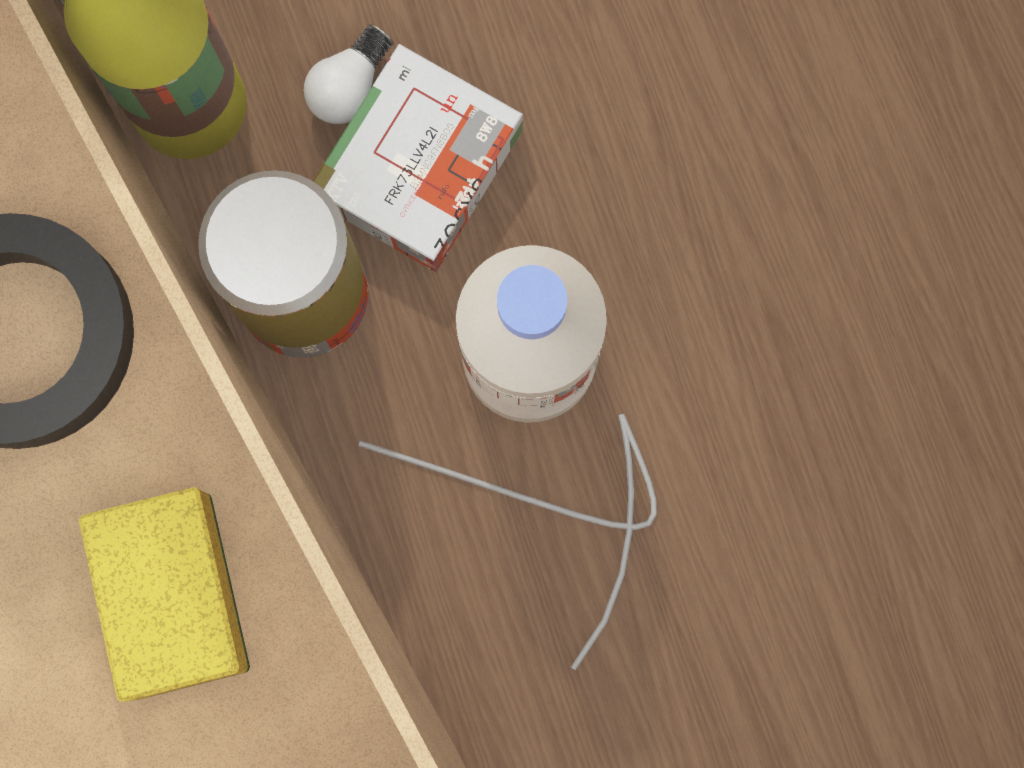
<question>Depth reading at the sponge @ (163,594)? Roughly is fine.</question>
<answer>The camera is 835 millimeters from the sponge @ (163,594).</answer>
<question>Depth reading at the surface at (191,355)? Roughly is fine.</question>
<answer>The camera is 890 millimeters from the surface at (191,355).</answer>
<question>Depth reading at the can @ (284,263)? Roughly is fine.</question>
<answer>The camera is 775 millimeters from the can @ (284,263).</answer>
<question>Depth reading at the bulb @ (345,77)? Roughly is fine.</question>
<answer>The camera is 880 millimeters from the bulb @ (345,77).</answer>
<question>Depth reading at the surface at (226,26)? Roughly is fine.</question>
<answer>The camera is 919 millimeters from the surface at (226,26).</answer>
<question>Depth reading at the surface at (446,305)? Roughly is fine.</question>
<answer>The camera is 896 millimeters from the surface at (446,305).</answer>
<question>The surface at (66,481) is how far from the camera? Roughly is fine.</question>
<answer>Somewhere near 881 millimeters.</answer>
